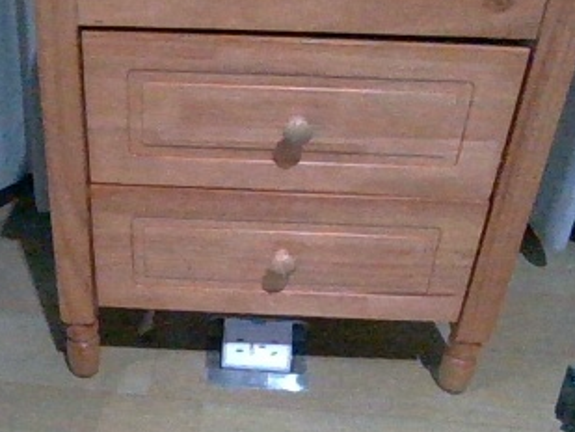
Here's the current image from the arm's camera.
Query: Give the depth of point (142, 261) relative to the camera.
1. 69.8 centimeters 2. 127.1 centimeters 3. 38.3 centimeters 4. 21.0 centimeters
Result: 1.
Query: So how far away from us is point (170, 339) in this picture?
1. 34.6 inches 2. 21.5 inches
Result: 1.
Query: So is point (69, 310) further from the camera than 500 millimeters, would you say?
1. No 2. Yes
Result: 2.
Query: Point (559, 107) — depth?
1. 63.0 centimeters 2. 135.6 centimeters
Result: 1.
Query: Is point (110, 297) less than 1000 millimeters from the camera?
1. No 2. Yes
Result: 2.
